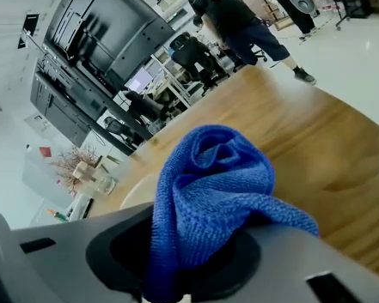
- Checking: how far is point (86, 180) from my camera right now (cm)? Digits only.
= 39.5
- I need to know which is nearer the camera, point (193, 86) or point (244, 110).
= point (244, 110)
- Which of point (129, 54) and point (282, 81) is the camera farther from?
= point (129, 54)
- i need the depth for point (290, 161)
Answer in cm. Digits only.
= 13.0
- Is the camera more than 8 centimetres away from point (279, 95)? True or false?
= True.
